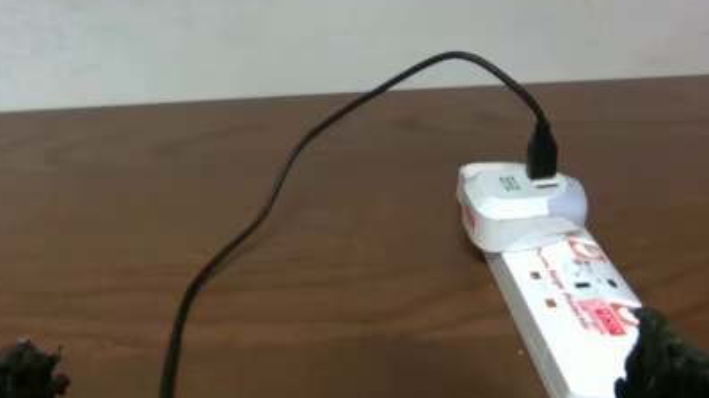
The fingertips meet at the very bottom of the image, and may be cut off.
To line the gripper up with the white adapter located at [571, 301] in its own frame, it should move 0.13 m right and 0.11 m down.
